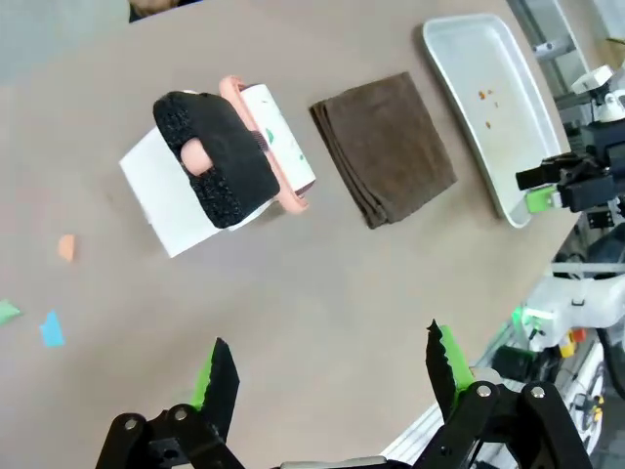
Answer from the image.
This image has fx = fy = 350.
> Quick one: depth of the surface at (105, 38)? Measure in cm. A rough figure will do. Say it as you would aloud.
twenty-seven centimetres
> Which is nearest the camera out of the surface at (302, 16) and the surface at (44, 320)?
the surface at (44, 320)
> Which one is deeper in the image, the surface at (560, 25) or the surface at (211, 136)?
the surface at (560, 25)
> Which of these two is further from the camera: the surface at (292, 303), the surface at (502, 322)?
the surface at (502, 322)
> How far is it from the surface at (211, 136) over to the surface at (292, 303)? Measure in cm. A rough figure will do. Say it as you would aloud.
twenty-two centimetres
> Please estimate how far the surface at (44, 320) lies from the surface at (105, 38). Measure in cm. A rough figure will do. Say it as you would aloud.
twenty-nine centimetres
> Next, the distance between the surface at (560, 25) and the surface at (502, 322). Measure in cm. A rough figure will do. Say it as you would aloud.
three hundred fifty-eight centimetres
